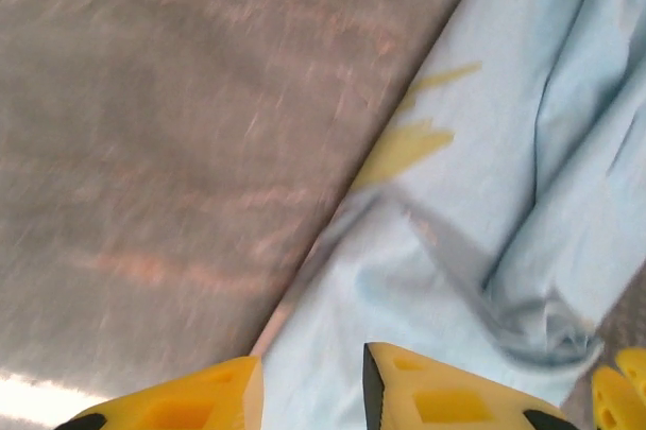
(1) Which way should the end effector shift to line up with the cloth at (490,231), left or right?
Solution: right
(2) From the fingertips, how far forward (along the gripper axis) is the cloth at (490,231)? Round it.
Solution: 5 inches
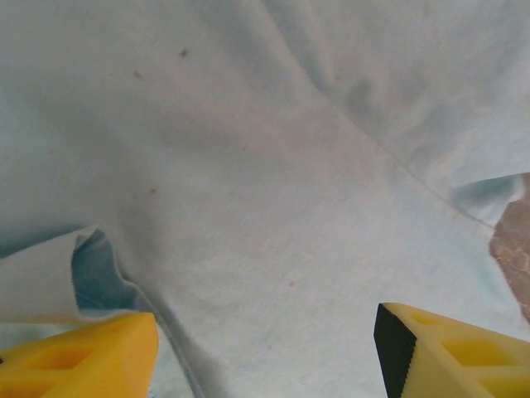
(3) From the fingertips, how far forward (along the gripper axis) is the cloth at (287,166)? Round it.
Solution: 2 inches
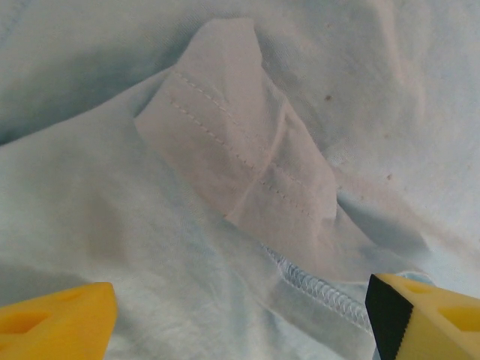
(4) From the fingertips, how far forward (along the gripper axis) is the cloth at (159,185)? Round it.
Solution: 1 inch
